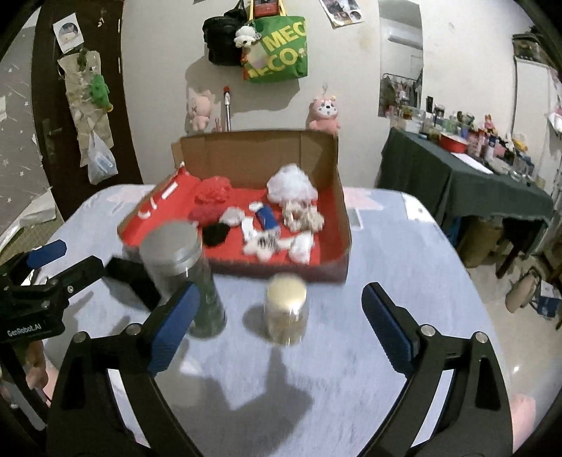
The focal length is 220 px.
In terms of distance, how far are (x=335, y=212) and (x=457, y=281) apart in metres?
0.25

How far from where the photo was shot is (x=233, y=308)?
0.25 metres

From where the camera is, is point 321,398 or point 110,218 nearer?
point 321,398

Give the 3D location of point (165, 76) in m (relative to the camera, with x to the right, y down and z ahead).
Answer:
(-0.758, -0.984, 1.048)

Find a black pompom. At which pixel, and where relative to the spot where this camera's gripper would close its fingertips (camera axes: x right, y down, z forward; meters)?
[216, 233], offset (-0.100, -0.022, 0.202)

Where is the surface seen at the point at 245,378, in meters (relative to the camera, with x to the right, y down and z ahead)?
(-0.035, 0.157, 0.179)

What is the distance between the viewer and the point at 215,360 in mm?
194

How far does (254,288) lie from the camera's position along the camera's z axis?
10.88 inches

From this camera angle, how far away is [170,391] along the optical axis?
0.513 ft

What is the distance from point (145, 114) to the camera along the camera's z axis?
121.3 cm

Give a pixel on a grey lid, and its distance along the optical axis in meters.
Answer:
(168, 241), 0.166 meters

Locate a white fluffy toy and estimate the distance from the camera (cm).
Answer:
[291,185], 39.7 cm

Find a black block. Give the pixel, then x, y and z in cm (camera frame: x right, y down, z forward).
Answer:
(135, 285), at (-17.1, 7.3, 21.0)

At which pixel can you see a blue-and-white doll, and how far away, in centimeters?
(266,219), 37.3 centimeters

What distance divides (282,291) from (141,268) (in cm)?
17.6

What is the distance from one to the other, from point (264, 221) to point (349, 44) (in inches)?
47.53

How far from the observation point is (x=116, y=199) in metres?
0.50

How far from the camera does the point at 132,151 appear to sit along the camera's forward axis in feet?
4.46

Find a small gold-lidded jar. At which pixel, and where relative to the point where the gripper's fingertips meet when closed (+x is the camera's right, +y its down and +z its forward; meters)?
(286, 308), offset (0.005, 0.033, 0.042)

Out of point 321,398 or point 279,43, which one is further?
point 279,43

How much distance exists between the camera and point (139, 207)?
343 mm

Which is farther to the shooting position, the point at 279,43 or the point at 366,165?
the point at 366,165

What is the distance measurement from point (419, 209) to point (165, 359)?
51.7 cm
